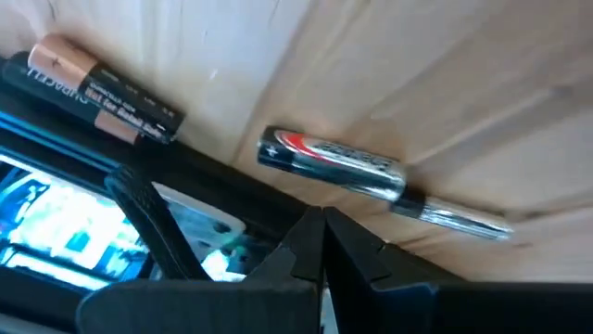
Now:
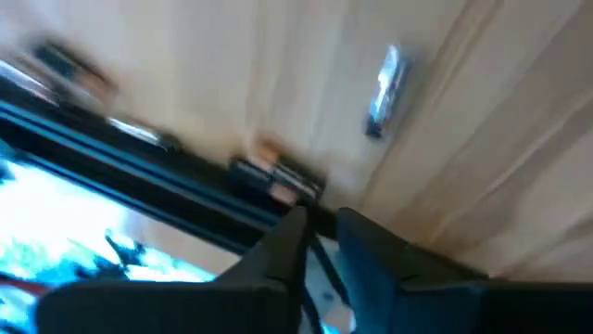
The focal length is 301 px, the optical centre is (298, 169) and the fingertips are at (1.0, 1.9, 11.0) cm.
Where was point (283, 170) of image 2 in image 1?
[101, 93]
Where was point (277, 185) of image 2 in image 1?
[101, 112]
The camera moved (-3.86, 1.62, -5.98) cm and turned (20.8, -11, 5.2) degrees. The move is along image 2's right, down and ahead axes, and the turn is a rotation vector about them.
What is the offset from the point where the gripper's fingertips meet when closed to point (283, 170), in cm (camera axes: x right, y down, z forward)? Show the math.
In image 1: (101, 93)
Lens distortion: small
Corrected for the turn = (101, 93) rotated by (-20.8, 11, -5.2) degrees = (177, 220)
Disparity in x = 177 - 283 = -106 px
Pixels from centre = 177 - 298 = -121 px
Depth = (focal length * move right - pixels from centre * move ahead) / disparity = (301 * (-3.86) - (-121) * (-5.98)) / (-106) = (-1161.86 - 723.58) / (-106) = -1885.44 / (-106) = 17.8 cm
Right of the camera = (x - centre x) * depth / focal length = (283 - 298) * 17.8 / 301 = -0.9 cm
Down from the camera = (y - centre y) * depth / focal length = (170 - 169) * 17.8 / 301 = 0.1 cm
Offset = (right, down, depth) - fingertips = (-0.9, 0.1, 17.8) - (1.0, 1.9, 11.0) = (-1.9, -1.8, 6.8) cm
Between the fingers? no
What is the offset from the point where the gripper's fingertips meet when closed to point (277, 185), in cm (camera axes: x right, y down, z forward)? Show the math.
In image 1: (101, 112)
Lens distortion: small
Corrected for the turn = (101, 112) rotated by (-20.8, 11, -5.2) degrees = (175, 237)
Disparity in x = 175 - 277 = -102 px
Pixels from centre = 175 - 298 = -123 px
Depth = (focal length * move right - pixels from centre * move ahead) / disparity = (301 * (-3.86) - (-123) * (-5.98)) / (-102) = (-1161.86 - 735.54) / (-102) = -1897.4 / (-102) = 18.6 cm
Right of the camera = (x - centre x) * depth / focal length = (277 - 298) * 18.6 / 301 = -1.3 cm
Down from the camera = (y - centre y) * depth / focal length = (185 - 169) * 18.6 / 301 = 1.0 cm
Offset = (right, down, depth) - fingertips = (-1.3, 1.0, 18.6) - (1.0, 1.9, 11.0) = (-2.3, -0.9, 7.6) cm
Between the fingers? no
